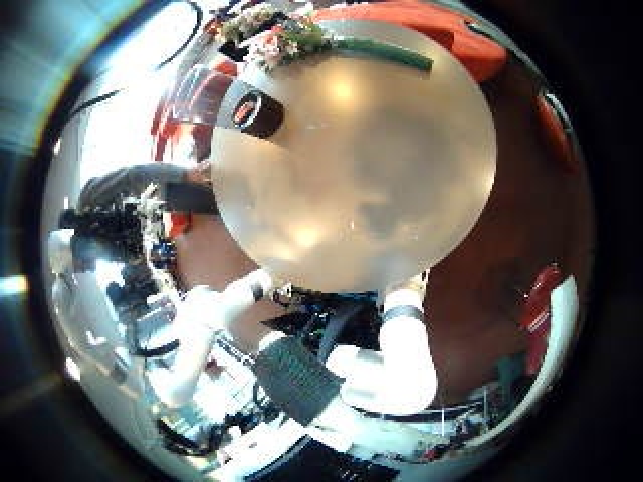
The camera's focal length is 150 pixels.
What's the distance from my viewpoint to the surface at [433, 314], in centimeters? 98.5 cm.
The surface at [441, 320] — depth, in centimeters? Roughly 95.5 cm.
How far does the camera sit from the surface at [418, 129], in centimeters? I'd say 22.2 cm.
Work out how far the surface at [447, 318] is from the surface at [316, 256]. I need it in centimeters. Around 137.2 cm.
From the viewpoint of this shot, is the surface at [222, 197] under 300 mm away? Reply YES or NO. NO
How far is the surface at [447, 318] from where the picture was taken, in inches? That's 36.5 in.
